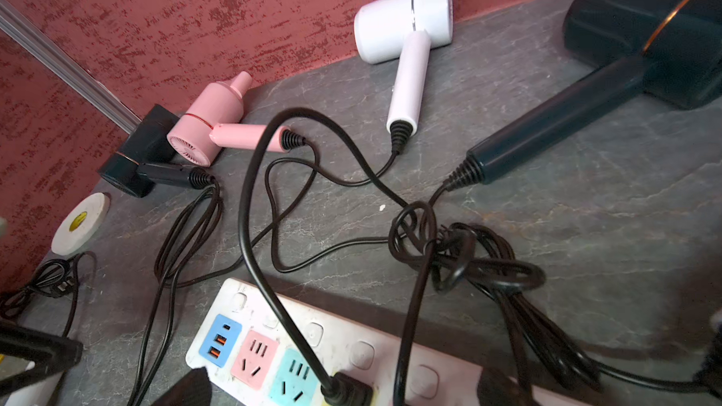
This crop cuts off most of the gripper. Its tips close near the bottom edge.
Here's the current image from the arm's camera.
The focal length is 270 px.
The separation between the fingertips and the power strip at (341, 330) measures 10cm.
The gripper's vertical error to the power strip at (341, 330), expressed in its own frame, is 6cm down.
